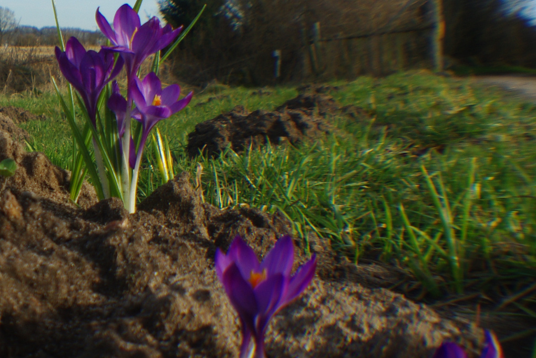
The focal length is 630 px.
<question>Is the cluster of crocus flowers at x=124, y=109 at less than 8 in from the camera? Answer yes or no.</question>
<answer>no</answer>
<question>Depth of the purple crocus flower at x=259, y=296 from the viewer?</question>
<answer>10.8 in</answer>
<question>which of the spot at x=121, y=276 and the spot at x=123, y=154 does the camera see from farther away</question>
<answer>the spot at x=123, y=154</answer>
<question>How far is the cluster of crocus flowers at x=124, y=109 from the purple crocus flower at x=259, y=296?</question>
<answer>7.3 in</answer>
